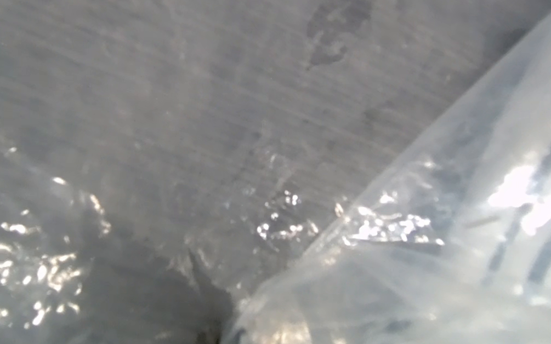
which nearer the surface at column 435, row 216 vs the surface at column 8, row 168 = The surface at column 8, row 168.
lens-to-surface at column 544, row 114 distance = 4.0 inches.
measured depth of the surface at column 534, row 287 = 4.5 inches.
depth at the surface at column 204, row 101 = 3.3 inches.
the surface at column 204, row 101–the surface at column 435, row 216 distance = 2.5 inches.
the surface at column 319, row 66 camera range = 3.5 inches.
